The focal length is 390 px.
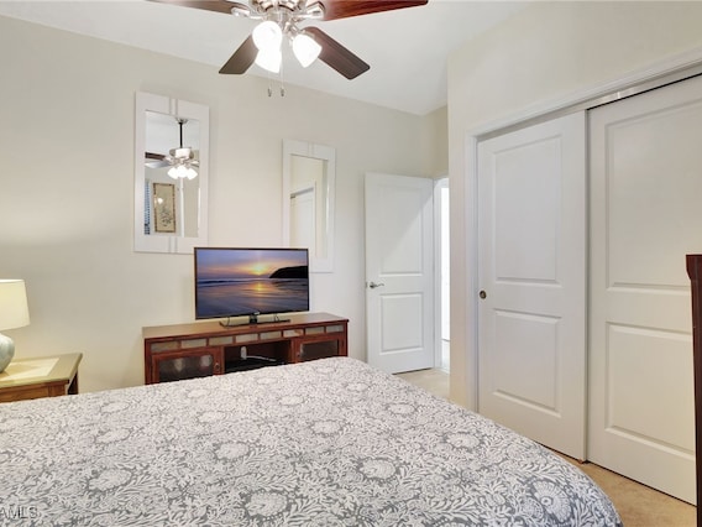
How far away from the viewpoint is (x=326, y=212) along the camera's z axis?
12.0 feet

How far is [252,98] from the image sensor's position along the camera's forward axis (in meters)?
3.29

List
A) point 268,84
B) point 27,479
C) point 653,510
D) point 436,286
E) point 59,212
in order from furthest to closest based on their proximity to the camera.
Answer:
point 436,286 > point 268,84 > point 59,212 > point 653,510 > point 27,479

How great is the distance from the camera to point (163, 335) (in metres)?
2.55

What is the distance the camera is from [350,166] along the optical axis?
3.80m

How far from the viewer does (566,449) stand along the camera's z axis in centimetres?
234

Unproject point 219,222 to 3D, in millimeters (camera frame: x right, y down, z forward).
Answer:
(-1066, -334, 3159)

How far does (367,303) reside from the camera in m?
3.78

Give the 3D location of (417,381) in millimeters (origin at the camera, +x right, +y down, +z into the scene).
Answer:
(626, 1123, 3737)

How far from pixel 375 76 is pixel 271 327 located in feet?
7.37

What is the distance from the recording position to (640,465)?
2039 millimetres

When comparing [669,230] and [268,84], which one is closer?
[669,230]

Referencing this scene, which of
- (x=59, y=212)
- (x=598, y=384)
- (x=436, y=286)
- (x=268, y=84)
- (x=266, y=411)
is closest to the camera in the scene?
(x=266, y=411)

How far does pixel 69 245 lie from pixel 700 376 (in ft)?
11.1

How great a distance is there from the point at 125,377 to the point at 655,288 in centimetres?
332

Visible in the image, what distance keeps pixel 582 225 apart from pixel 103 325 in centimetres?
315

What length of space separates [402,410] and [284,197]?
8.19 feet

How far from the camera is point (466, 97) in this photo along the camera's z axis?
289 cm

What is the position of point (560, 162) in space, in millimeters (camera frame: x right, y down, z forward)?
(1245, -599, 2347)

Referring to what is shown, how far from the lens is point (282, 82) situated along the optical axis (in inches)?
135

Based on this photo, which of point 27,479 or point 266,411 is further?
point 266,411

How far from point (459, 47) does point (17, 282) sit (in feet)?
10.6

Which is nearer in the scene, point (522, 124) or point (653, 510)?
point (653, 510)
